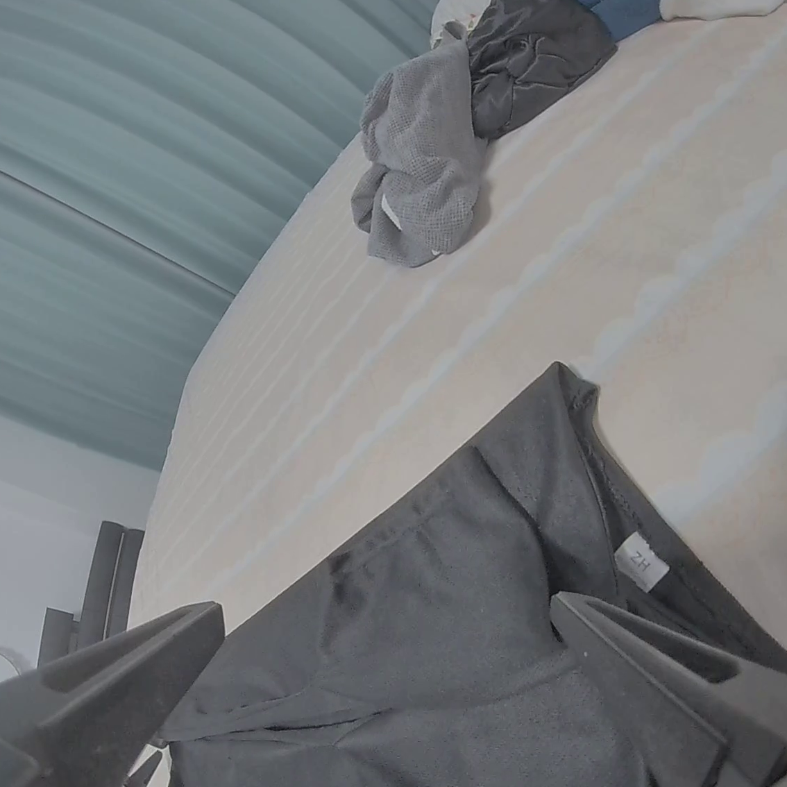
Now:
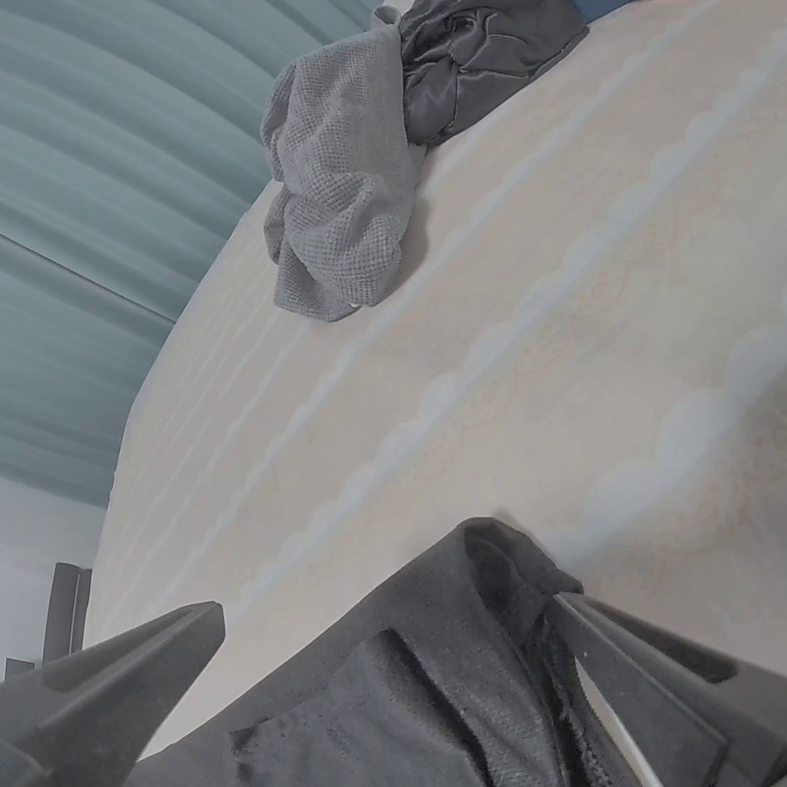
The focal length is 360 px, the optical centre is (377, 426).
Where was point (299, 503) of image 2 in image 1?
[393, 387]
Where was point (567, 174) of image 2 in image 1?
[589, 162]
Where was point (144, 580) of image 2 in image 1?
[220, 498]
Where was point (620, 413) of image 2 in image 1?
[613, 294]
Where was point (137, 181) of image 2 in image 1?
[202, 161]
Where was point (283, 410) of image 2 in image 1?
[375, 332]
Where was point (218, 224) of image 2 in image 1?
[278, 205]
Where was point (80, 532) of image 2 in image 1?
[130, 490]
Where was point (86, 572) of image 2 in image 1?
[132, 529]
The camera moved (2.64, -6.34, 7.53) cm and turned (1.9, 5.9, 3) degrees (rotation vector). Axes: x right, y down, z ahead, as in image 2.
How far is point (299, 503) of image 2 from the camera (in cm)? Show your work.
Same point in image 1: (393, 387)
Lens distortion: small
Without the rotation = (393, 387) rotated by (-1.9, -5.9, -3) degrees = (354, 399)
Disparity in y = 399 − 503 = -104 px
Pixels from centre = 399 − 426 = -27 px
Depth = (focal length × move down − pixels from centre × move ahead) ÷ disparity = (360 × (-6.34) − (-27) × 7.53) ÷ (-104) = (-2282.4 − (-203.31)) ÷ (-104) = -2079.09 ÷ (-104) = 20.0 cm
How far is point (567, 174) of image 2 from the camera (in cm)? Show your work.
Same point in image 1: (589, 162)
Lens distortion: too large to triangulate
Estimated depth ≈ 13.9 cm
